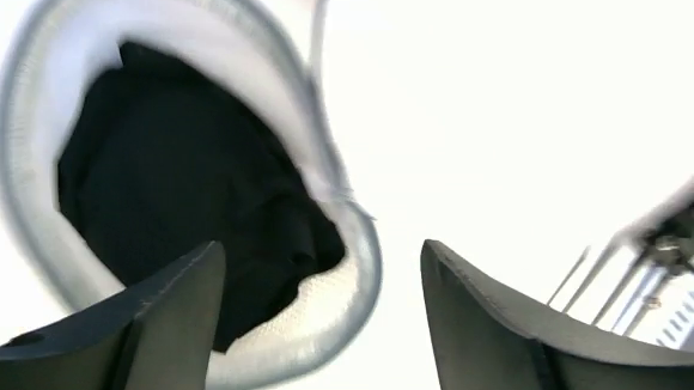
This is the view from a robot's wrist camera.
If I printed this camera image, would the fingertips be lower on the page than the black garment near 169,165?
Yep.
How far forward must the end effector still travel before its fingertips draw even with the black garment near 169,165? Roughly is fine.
The remaining forward travel before the fingers are even with the black garment near 169,165 is 0.12 metres.
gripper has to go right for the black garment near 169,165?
Nope.
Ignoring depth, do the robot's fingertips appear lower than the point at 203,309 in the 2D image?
Nope.
